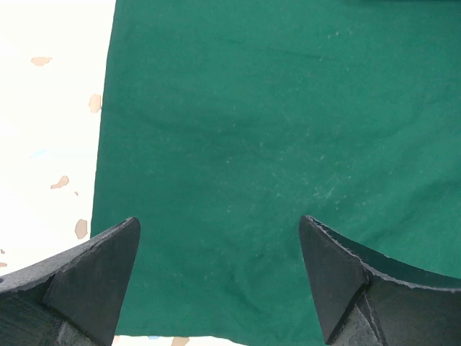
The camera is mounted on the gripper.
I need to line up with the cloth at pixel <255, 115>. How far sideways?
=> Right by 1.1 inches
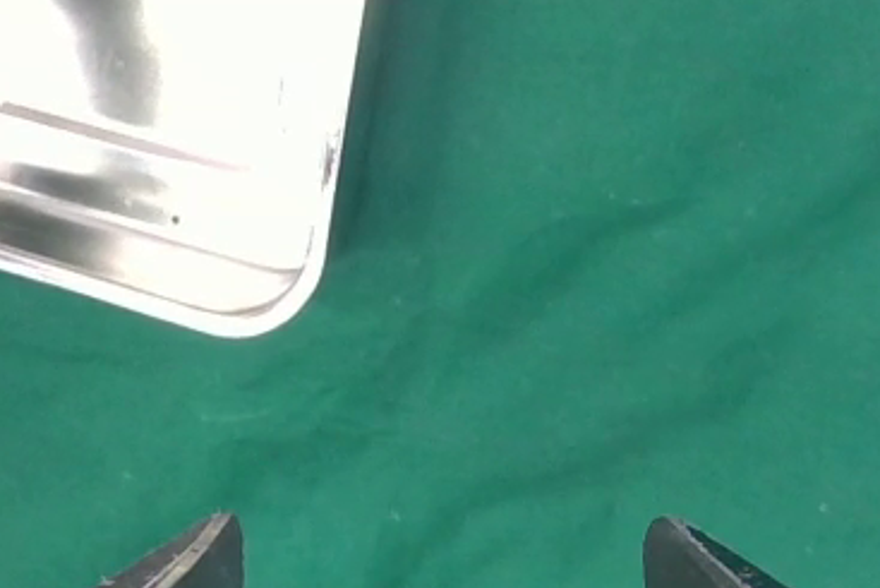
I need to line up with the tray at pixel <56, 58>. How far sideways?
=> Left by 4.7 inches
